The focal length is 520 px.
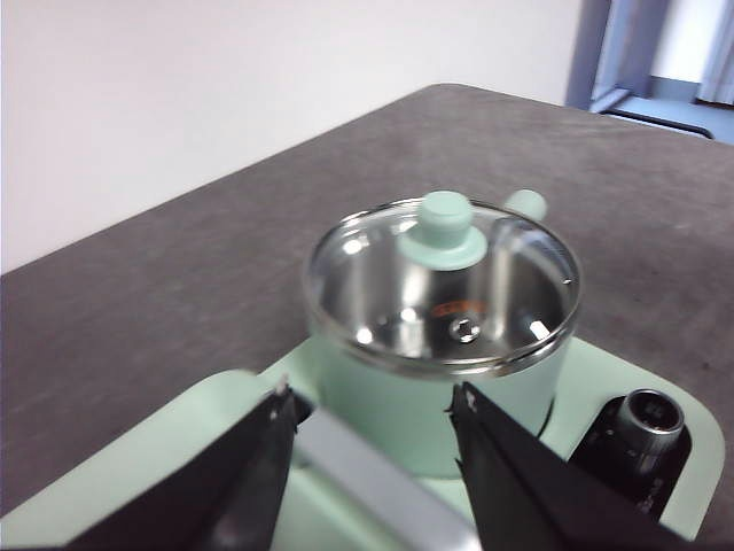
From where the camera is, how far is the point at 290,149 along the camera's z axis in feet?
2.625

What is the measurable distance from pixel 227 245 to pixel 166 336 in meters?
0.150

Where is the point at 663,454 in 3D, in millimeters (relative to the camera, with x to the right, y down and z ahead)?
(169, 105, 308)

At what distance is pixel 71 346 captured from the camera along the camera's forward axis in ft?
1.564

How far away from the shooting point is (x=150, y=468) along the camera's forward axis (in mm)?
271

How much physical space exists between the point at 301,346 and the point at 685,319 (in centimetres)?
34.1

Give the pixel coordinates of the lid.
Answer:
(442, 281)

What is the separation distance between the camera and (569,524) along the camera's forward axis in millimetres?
69

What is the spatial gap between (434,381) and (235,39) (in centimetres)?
58.3

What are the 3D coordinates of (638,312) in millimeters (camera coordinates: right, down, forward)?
(239, 33, 476)

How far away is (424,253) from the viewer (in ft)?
0.964

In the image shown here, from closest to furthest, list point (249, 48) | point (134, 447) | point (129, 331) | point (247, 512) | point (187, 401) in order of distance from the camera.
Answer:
point (247, 512), point (134, 447), point (187, 401), point (129, 331), point (249, 48)

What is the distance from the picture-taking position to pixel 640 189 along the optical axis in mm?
651

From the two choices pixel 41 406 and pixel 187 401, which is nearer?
pixel 187 401

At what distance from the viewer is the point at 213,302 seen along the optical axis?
515mm

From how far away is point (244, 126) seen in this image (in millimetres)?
732

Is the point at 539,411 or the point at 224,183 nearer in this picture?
the point at 539,411

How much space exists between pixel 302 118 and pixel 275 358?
477 millimetres
